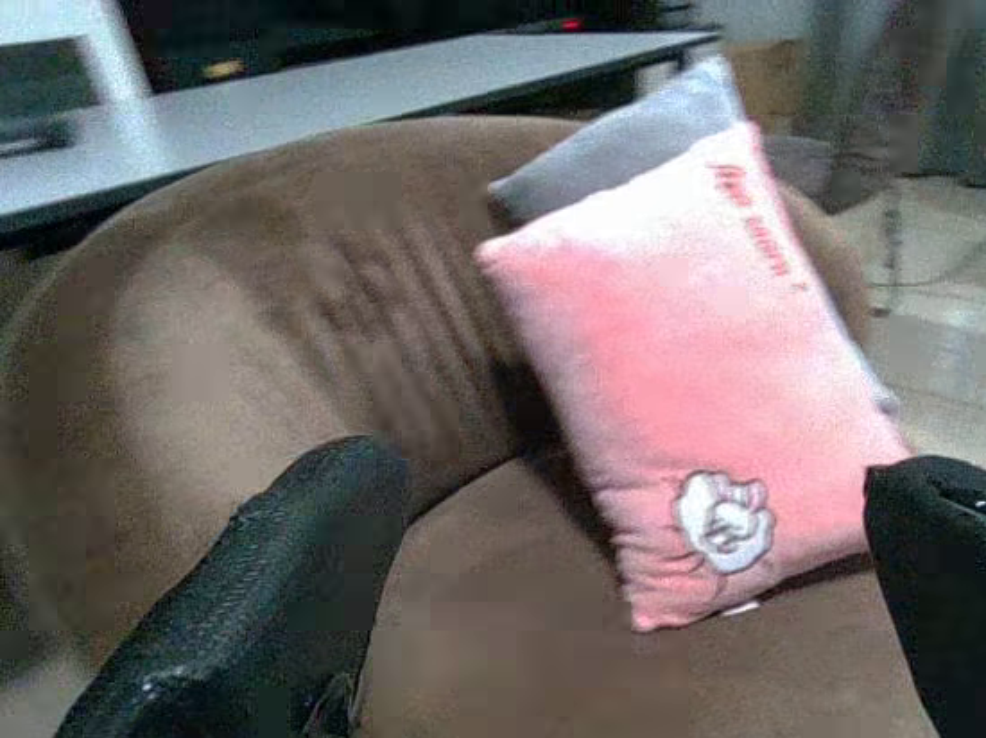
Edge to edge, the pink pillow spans 26 cm.
